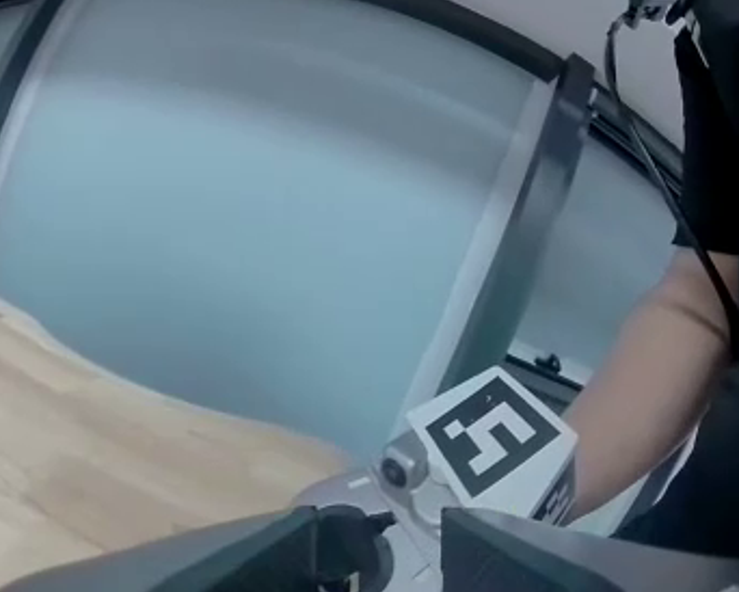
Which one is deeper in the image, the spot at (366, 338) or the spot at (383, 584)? the spot at (366, 338)
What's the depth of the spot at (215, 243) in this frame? 31.5 inches
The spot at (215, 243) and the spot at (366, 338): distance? 18.1 inches
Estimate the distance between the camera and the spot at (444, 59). 32.6 inches
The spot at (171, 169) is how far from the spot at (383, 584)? 38.9 inches
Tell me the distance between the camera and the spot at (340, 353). 32.3 inches
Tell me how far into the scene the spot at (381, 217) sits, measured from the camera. 32.4 inches
